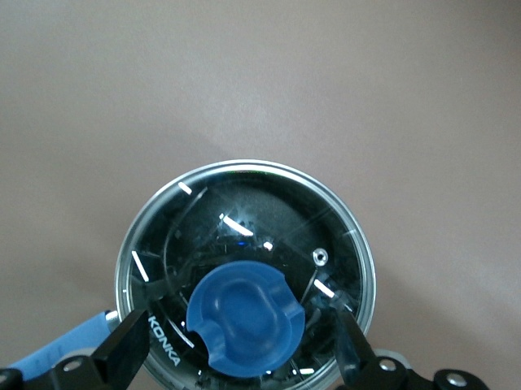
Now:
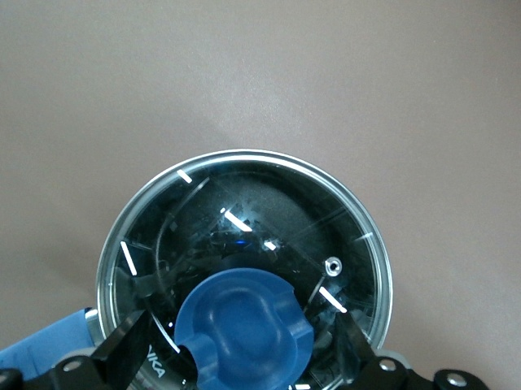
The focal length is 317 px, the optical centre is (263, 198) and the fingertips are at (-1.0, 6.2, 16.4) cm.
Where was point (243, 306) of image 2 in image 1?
[243, 294]
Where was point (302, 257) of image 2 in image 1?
[292, 250]
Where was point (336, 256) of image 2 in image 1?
[322, 247]
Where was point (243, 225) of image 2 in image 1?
[240, 227]
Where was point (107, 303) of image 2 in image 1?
[125, 306]
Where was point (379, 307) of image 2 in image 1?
[365, 291]
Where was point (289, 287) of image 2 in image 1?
[280, 274]
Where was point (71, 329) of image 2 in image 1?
[94, 330]
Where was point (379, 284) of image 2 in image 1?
[364, 272]
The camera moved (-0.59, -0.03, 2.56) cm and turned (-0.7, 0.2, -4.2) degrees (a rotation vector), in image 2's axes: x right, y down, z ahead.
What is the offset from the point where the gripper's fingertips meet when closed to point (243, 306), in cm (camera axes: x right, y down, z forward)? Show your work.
In image 1: (243, 294)
Lens distortion: small
With the camera's turn undone = (243, 294) rotated by (0.7, -0.2, 4.2) degrees = (235, 288)
Shift in y = 288 - 306 = -18 px
Pixels from centre = 288 - 198 = 90 px
Depth = (focal length * move down - pixels from centre * move ahead) / shift = (317 * (-0.03) - 90 * 2.56) / (-18) = (-9.51 - 230.4) / (-18) = -239.91 / (-18) = 13.3 cm
Right of the camera = (x - centre x) * depth / focal length = (243 - 263) * 13.3 / 317 = -0.8 cm
Down from the camera = (y - centre y) * depth / focal length = (306 - 198) * 13.3 / 317 = 4.5 cm
Offset = (right, down, depth) - fingertips = (-0.8, 4.5, 13.3) - (-1.0, 6.2, 16.4) = (0.2, -1.7, -3.1) cm
Between the fingers? no
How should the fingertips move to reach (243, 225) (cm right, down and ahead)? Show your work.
In image 1: (240, 227)
Lens distortion: small
With the camera's turn undone = (240, 227) rotated by (0.7, -0.2, 4.2) degrees = (237, 221)
Shift in x = 237 - 243 = -6 px, too small to triangulate
Depth ≈ 23.1 cm
Right of the camera = (x - centre x) * depth / focal length = (243 - 263) * 23.1 / 317 = -1.5 cm
Down from the camera = (y - centre y) * depth / focal length = (225 - 198) * 23.1 / 317 = 2.0 cm
Offset = (right, down, depth) - fingertips = (-1.5, 2.0, 23.1) - (-1.0, 6.2, 16.4) = (-0.5, -4.2, 6.7) cm
Between the fingers? no
